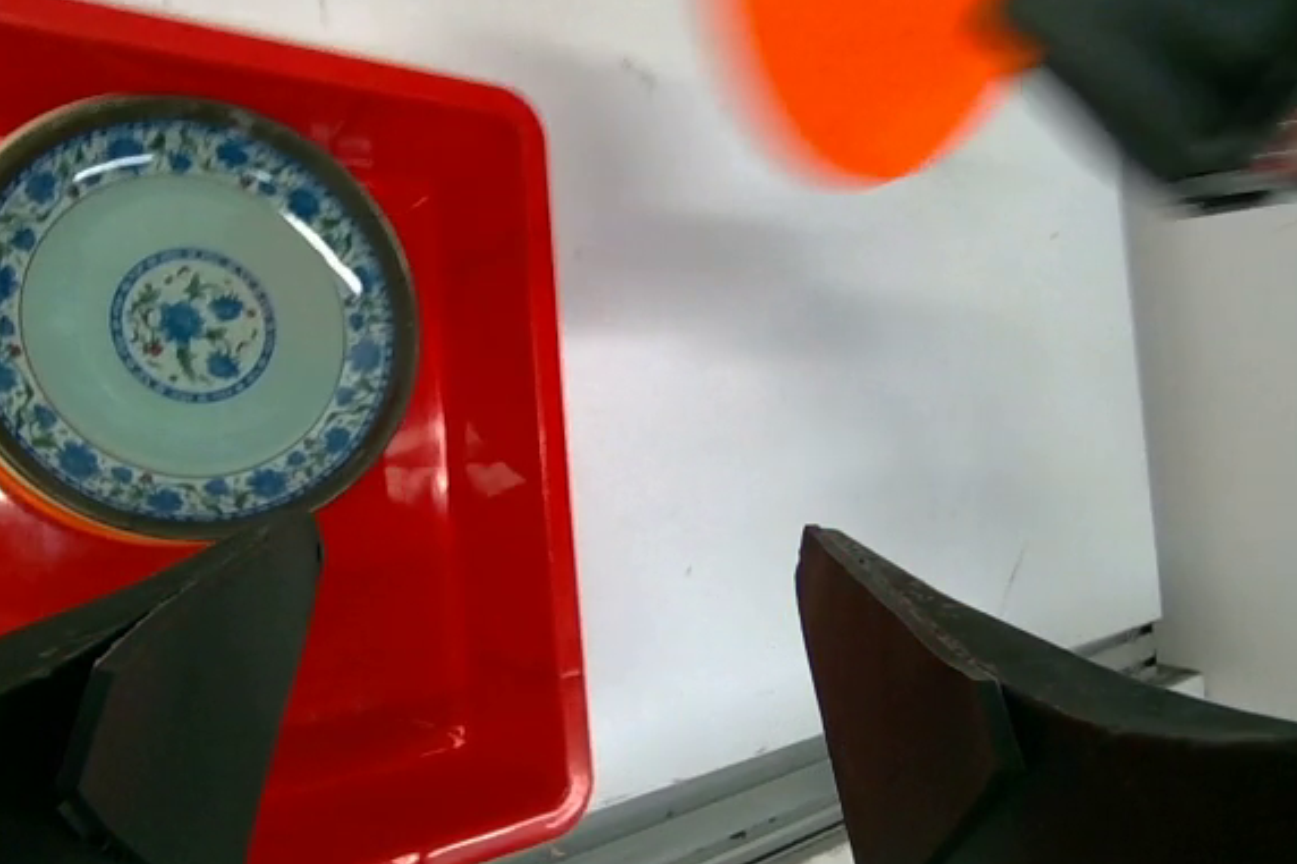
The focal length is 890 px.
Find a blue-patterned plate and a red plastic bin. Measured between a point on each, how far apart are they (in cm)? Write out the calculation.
Blue-patterned plate: pixel (171, 305), depth ≈ 30.2 cm
Red plastic bin: pixel (434, 742), depth ≈ 38.6 cm
Difference in the image plane ≈ 19.3 cm
Depth difference = 38.6 - 30.2 = 8.4 cm
Straight-line distance = sqrt(difference in the image plane^2 + depth difference^2) = sqrt(19.3^2 + 8.4^2) = 21.0 cm
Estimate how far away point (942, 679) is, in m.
0.087
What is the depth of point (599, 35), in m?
0.476
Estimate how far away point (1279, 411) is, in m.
0.744
